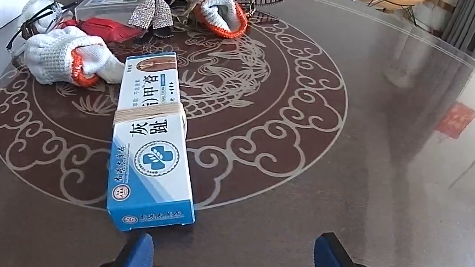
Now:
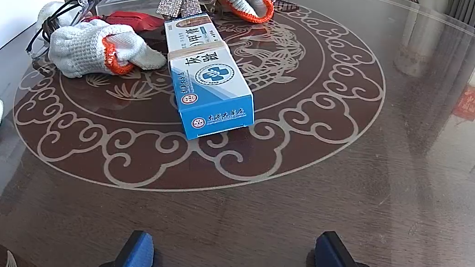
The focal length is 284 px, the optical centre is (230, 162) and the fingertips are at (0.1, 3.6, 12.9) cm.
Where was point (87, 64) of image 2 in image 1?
[56, 74]
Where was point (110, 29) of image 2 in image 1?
[80, 41]
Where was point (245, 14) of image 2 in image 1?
[216, 28]
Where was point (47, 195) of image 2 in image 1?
[11, 202]
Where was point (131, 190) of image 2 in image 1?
[81, 206]
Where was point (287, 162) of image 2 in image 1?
[226, 192]
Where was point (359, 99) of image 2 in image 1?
[314, 130]
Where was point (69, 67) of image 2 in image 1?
[40, 75]
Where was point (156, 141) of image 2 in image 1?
[108, 161]
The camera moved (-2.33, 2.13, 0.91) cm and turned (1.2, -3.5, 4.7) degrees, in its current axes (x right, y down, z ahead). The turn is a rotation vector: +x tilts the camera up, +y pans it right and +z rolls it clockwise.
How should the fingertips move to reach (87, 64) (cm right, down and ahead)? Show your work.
In image 1: (56, 74)
Lens distortion: noticeable, but triangulation still works here
With the camera's turn undone = (56, 74) rotated by (-1.2, 3.5, -4.7) degrees = (74, 97)
Parallax in y = 97 - 64 = 33 px
Pixels from centre = 97 - 162 = -65 px
Depth = (focal length * move down - pixels from centre * move ahead) / parallax = (284 * 2.13 - (-65) * 0.91) / 33 = (604.92 - (-59.15)) / 33 = 664.07 / 33 = 20.1 cm
Right of the camera ≈ -11.6 cm
Down from the camera ≈ -8.0 cm
Offset = (right, down, depth) - fingertips = (-11.6, -8.0, 20.1) - (0.1, 3.6, 12.9) = (-11.7, -11.6, 7.2) cm
Between the fingers? no
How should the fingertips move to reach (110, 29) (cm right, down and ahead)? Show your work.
In image 1: (80, 41)
Lens distortion: noticeable, but triangulation still works here
With the camera's turn undone = (80, 41) rotated by (-1.2, 3.5, -4.7) degrees = (94, 63)
Parallax in y = 63 - 29 = 34 px
Pixels from centre = 63 - 162 = -99 px
Depth = (focal length * move down - pixels from centre * move ahead) / parallax = (284 * 2.13 - (-99) * 0.91) / 34 = (604.92 - (-90.09)) / 34 = 695.01 / 34 = 20.4 cm
Right of the camera ≈ -10.0 cm
Down from the camera ≈ -11.2 cm
Offset = (right, down, depth) - fingertips = (-10.0, -11.2, 20.4) - (0.1, 3.6, 12.9) = (-10.1, -14.8, 7.5) cm
Between the fingers? no
